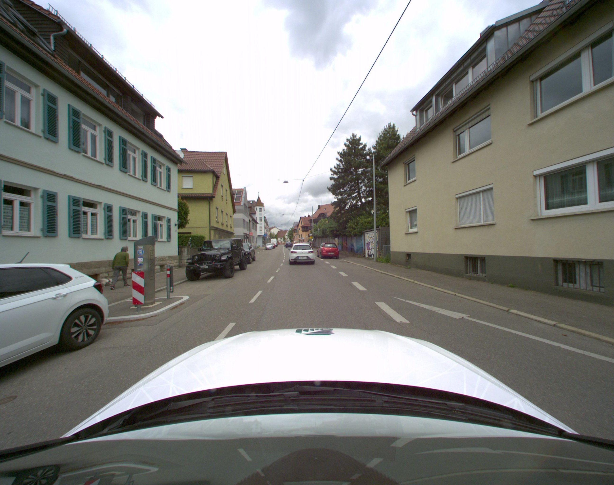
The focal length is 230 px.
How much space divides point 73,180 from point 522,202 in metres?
14.7

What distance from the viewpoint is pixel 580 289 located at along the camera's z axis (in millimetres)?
5802

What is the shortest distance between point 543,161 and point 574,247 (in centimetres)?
248

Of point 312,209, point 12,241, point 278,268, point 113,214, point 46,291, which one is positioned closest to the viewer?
point 46,291

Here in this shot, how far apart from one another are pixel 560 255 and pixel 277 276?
367 inches

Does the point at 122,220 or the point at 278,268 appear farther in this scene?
the point at 278,268

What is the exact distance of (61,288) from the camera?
11.5ft

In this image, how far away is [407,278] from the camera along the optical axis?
9816 mm

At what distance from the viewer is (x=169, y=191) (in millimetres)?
13842

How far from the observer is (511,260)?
7.49 metres

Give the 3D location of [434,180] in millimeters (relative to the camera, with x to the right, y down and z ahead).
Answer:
(5962, -2893, 11163)

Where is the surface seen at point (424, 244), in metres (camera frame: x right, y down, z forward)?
(5.93, 0.18, 12.00)

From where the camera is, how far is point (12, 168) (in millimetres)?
6191

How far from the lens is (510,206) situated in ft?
24.6

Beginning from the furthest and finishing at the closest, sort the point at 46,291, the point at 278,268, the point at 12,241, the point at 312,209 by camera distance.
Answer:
the point at 312,209 > the point at 278,268 > the point at 12,241 > the point at 46,291

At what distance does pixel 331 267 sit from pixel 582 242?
987 centimetres

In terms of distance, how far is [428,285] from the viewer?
826 cm

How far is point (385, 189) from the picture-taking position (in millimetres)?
20672

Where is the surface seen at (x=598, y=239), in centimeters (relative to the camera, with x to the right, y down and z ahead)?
(681, -3, 545)

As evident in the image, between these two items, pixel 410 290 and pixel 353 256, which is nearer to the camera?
pixel 410 290

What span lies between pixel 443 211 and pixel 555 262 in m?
4.68

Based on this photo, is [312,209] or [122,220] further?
[312,209]

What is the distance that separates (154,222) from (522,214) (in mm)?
15791
